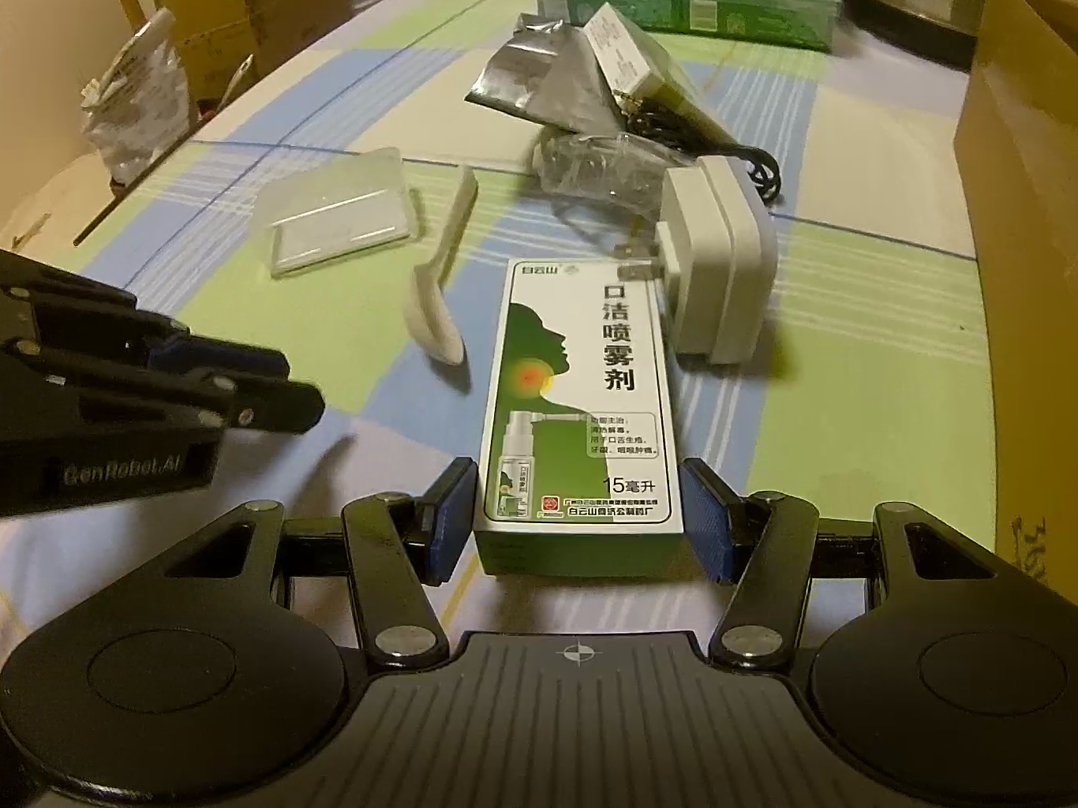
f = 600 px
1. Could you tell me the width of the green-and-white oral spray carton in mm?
It's about 48mm across.
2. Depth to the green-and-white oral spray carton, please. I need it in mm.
Approximately 142mm.
